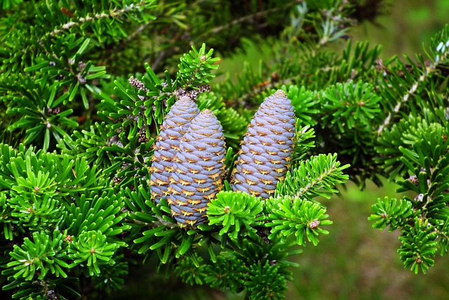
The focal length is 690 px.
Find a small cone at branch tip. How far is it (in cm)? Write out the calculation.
Position in the image: (198, 170)
Edge pixels: (185, 226), (209, 109)
Size in pixels = sqrt((209 - 185)**2 + (226 - 109)**2) = 119 px
True size ~ 5.8 cm
Distance = focal length * true size / size in pixels = 690 * 5.8 / 119 = 33.6 cm
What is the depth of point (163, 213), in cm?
35.6
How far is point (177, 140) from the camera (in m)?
0.35
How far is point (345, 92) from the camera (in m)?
0.43
